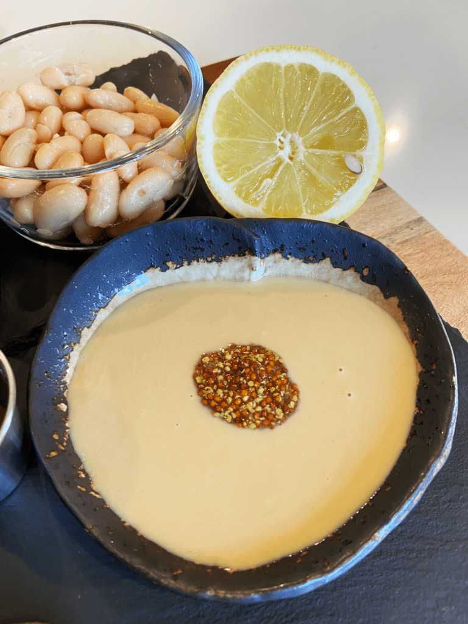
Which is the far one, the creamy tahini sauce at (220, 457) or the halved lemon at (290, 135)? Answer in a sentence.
The halved lemon is deeper.
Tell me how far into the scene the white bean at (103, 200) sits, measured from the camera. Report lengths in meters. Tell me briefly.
Looks like 0.251 metres.
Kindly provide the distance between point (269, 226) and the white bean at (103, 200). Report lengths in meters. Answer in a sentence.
I'd say 0.058 metres.
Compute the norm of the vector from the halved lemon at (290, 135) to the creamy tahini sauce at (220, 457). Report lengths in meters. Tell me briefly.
Straight line: 0.122 metres.
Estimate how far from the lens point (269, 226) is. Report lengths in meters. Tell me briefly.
0.262 metres or so.
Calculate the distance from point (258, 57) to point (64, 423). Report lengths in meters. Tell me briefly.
Approximately 0.144 metres.
